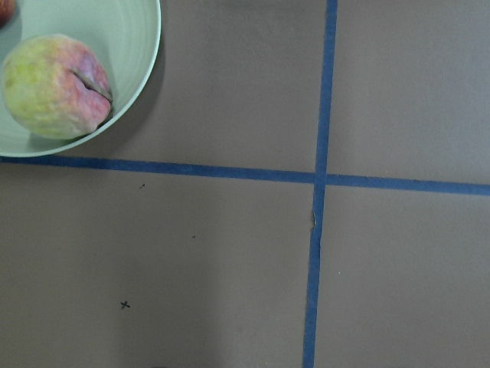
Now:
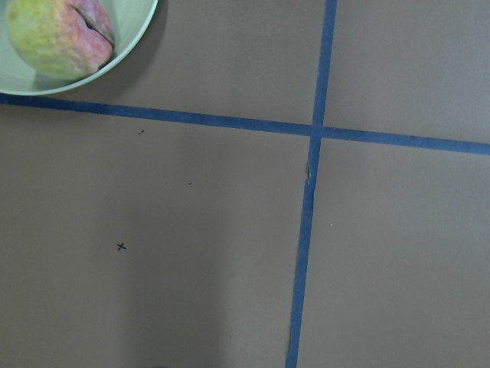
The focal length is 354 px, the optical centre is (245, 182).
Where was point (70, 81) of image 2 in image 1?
[69, 141]
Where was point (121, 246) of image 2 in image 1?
[124, 304]
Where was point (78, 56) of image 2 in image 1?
[77, 119]
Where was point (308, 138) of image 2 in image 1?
[311, 186]
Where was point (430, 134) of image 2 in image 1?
[433, 177]
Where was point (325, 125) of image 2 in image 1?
[328, 172]
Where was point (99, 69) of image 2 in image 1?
[98, 127]
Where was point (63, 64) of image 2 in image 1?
[62, 127]
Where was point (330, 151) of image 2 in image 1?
[334, 198]
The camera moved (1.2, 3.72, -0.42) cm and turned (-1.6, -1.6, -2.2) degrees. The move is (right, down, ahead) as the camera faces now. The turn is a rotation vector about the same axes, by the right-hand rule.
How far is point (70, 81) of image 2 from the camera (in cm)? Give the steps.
Match in image 1: (69, 141)
Lens distortion: small
Without the rotation = (69, 141) rotated by (1.6, 1.6, 2.2) degrees = (82, 125)
Disparity in y = 125 - 81 = 44 px
Pixels from centre = 125 - 182 = -57 px
Depth = (focal length * move down - pixels from centre * move ahead) / disparity = (354 * 3.72 - (-57) * (-0.42)) / 44 = (1316.88 - 23.94) / 44 = 1292.94 / 44 = 29.4 cm
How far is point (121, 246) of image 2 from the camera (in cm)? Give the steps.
Match in image 1: (124, 304)
Lens distortion: small
Without the rotation = (124, 304) rotated by (1.6, 1.6, 2.2) degrees = (132, 288)
Disparity in y = 288 - 246 = 42 px
Pixels from centre = 288 - 182 = 106 px
Depth = (focal length * move down - pixels from centre * move ahead) / disparity = (354 * 3.72 - 106 * (-0.42)) / 42 = (1316.88 - (-44.52)) / 42 = 1361.4 / 42 = 32.4 cm
